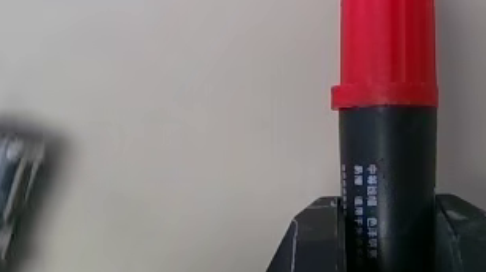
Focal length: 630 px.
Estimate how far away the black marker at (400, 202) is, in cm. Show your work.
Real size ≈ 1.6 cm
Endpoints: (342, 202), (432, 202)
Size in pixels = 432 − 342 = 90 px
Depth = focal length × real size / size in pixels = 630 × 1.6 / 90 = 11.2 cm
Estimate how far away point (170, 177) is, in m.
0.140
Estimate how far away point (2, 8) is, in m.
0.135
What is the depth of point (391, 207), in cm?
10.8
